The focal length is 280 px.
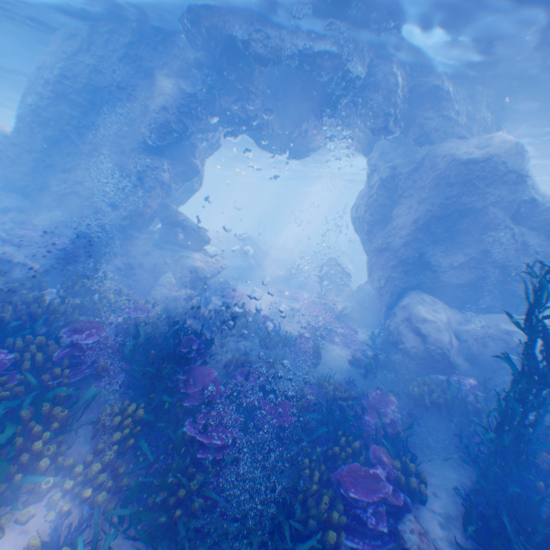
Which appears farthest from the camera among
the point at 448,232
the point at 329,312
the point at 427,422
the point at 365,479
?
the point at 329,312

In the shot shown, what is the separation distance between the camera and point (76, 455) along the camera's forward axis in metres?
4.91

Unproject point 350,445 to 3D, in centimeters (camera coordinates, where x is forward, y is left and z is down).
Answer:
(700, -191, 434)

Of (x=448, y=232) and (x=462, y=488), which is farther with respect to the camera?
(x=448, y=232)

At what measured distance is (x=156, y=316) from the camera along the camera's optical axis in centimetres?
971

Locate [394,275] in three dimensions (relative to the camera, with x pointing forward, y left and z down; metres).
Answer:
(13.21, -5.76, 0.02)

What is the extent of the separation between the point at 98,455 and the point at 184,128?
41.6 feet

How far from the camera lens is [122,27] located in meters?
11.8

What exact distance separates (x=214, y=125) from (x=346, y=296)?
40.5ft

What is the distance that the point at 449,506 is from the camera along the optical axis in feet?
20.5

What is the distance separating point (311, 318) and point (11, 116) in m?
43.3

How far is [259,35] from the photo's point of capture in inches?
396

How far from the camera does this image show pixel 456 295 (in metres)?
12.6

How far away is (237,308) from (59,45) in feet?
49.0

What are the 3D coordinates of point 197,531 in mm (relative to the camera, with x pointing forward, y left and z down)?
(4820, 1363, 4496)

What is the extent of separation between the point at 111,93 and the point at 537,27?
16.6 meters

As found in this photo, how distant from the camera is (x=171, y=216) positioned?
582 inches

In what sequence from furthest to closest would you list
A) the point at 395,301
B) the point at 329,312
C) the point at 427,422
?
the point at 329,312 > the point at 395,301 > the point at 427,422

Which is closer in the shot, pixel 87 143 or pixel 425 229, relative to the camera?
pixel 425 229

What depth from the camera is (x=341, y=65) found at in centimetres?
1041

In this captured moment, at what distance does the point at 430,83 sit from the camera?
1148cm

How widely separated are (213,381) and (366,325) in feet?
39.9

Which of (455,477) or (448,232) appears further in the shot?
(448,232)
